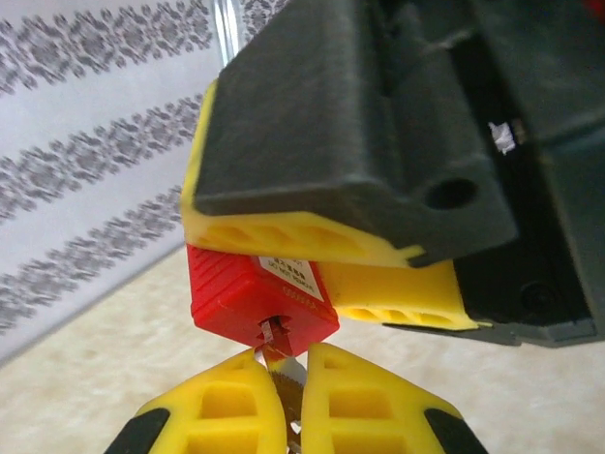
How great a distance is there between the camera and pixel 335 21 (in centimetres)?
6.1

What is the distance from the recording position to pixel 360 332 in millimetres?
485

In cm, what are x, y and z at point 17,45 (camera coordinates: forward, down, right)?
(41.3, -20.3, -31.7)

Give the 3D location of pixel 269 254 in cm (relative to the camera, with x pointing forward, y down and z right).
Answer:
(7.8, 0.6, -0.7)

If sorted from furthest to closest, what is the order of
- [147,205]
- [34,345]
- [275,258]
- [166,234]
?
[166,234] → [147,205] → [34,345] → [275,258]

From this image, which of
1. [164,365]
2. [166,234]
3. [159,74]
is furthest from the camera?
[166,234]

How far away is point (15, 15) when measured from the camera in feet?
1.329

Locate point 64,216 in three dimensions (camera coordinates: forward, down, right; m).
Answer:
(0.502, -0.014, -0.321)

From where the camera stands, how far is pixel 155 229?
2.061ft

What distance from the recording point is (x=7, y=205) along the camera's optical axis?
444 millimetres

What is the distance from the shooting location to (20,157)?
443 millimetres

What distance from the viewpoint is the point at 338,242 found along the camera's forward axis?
6.3 centimetres

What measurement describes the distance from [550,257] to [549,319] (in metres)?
0.012

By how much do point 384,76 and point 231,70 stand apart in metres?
0.036

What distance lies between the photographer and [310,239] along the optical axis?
0.218 feet

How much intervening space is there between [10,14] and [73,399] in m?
0.431

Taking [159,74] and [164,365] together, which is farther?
[159,74]

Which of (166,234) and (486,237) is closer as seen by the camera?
(486,237)

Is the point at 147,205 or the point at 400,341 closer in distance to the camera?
the point at 400,341

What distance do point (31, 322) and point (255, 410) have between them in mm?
567

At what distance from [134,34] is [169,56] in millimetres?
62

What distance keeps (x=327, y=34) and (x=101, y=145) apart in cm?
54.6

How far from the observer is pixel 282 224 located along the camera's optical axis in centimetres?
6.1
